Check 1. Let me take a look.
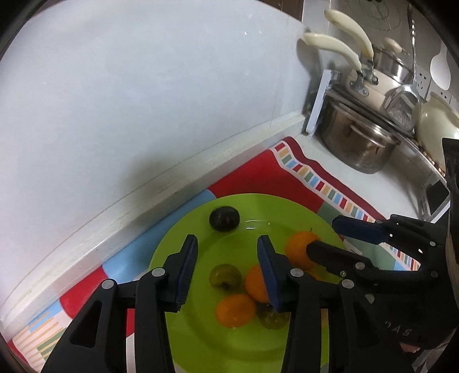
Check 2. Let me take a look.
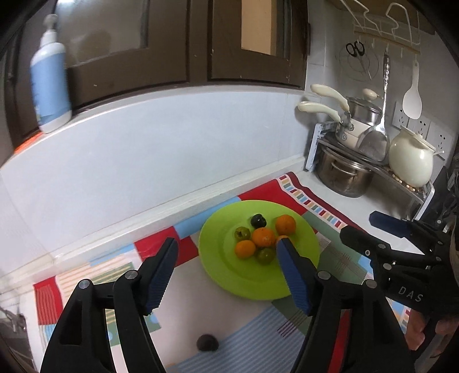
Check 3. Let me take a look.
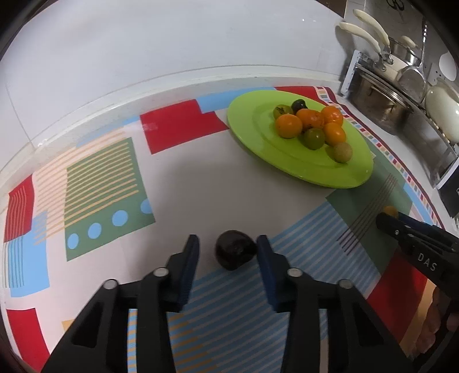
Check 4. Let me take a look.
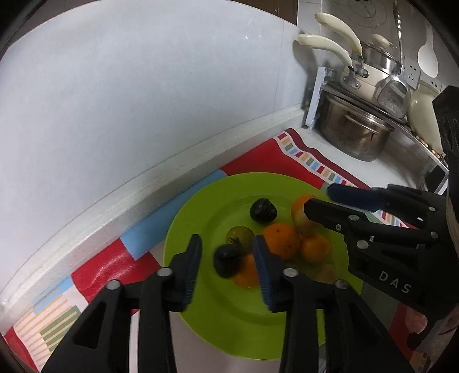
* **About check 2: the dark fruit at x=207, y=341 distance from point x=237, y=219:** 238 mm
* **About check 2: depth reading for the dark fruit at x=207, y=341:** 163 mm
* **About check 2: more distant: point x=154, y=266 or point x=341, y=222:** point x=341, y=222
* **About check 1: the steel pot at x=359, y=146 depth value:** 264 mm
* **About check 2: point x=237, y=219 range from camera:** 354 mm
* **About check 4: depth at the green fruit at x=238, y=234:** 164 mm
